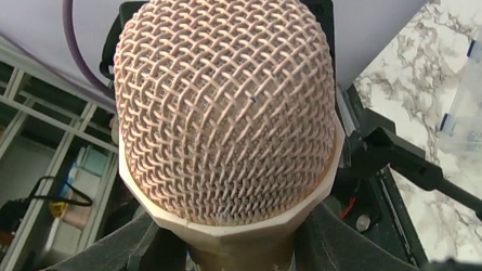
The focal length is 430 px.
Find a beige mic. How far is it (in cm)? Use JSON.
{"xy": [231, 134], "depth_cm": 6.9}
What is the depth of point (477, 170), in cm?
56.2
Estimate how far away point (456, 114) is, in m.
0.583
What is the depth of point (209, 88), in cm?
6.8
